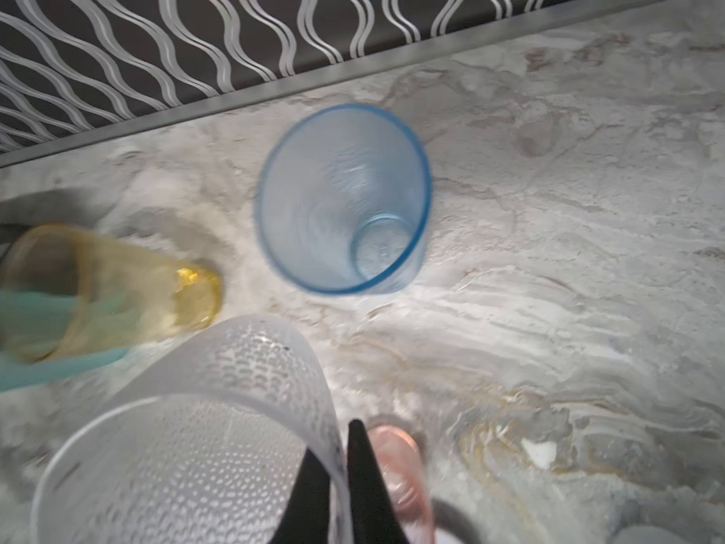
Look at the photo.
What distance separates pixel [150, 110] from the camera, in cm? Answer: 38 cm.
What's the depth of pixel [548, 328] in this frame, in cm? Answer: 23 cm.
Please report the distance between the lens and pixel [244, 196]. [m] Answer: 0.31 m.
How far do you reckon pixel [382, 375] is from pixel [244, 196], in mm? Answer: 218 mm.
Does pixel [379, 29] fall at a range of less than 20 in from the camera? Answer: Yep.
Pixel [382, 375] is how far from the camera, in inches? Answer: 10 in.
